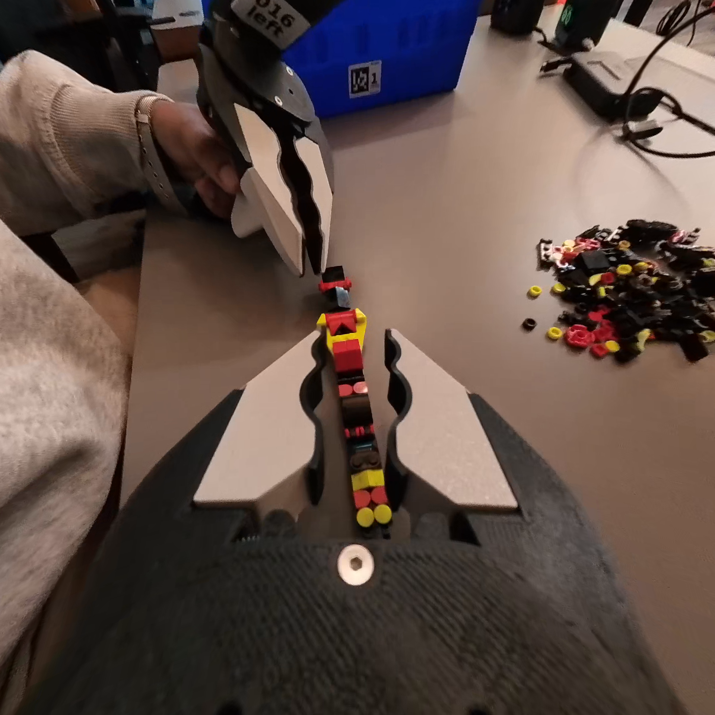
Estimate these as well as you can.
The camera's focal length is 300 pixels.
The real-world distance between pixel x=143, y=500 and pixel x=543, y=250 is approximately eleven inches.
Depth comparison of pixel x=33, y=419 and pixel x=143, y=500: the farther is pixel x=33, y=419.
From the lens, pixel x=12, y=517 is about five inches away.
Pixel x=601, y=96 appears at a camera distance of thirteen inches.
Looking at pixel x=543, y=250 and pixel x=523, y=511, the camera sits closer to pixel x=523, y=511.
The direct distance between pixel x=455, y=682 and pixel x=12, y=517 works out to seven inches.
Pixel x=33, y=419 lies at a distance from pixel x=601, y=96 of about twenty-two inches.
